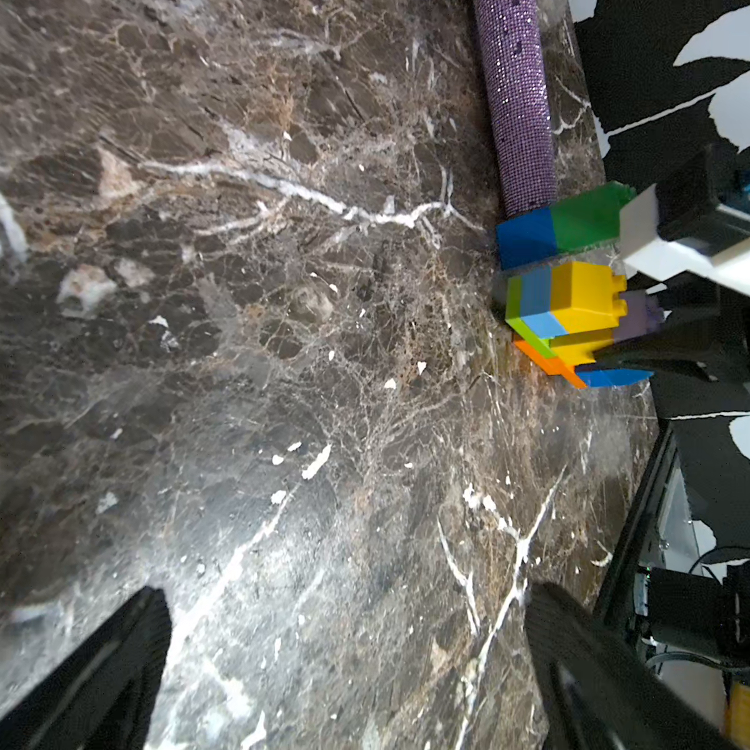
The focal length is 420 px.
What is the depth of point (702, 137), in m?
0.52
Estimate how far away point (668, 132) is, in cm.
53.7
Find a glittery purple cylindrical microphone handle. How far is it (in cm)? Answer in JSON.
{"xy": [509, 55], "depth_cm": 29.4}
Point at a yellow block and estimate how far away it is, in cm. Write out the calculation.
Location: (587, 305)
Edge pixels: (551, 298), (617, 296)
Apparent span = √((617 − 551)² + (298 − 296)²) = 66 px
True span ≈ 3.9 cm
Distance from the camera = focal length × true span ÷ apparent span = 420 × 3.9 ÷ 66 = 24.8 cm
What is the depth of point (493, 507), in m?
0.27
